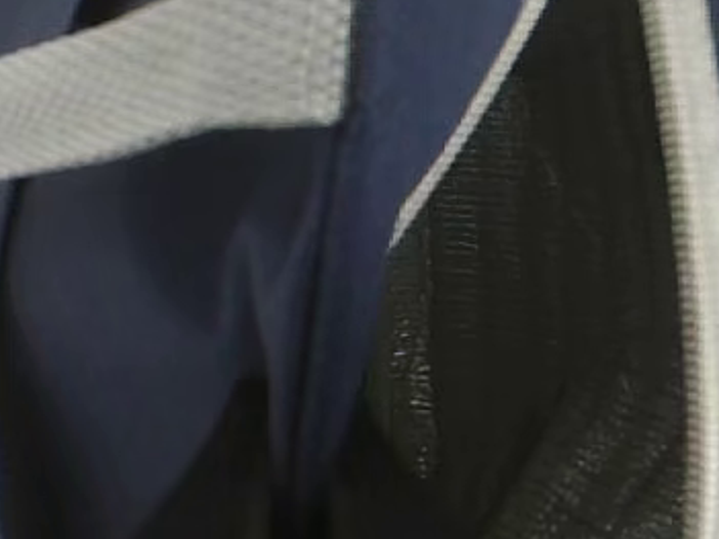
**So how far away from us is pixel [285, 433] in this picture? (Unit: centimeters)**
10.2 cm.

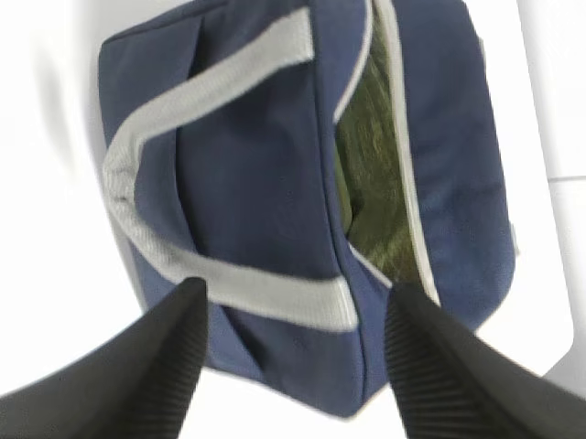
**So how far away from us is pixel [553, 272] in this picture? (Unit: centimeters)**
65.7 cm.

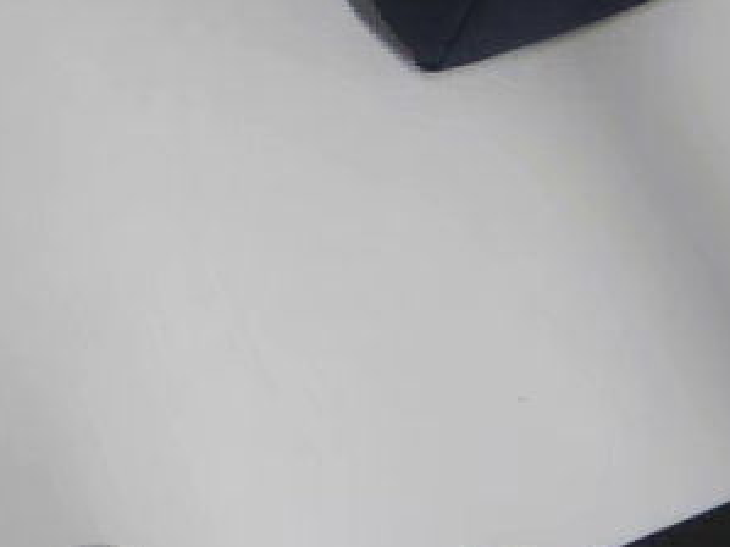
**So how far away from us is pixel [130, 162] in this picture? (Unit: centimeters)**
42.7 cm.

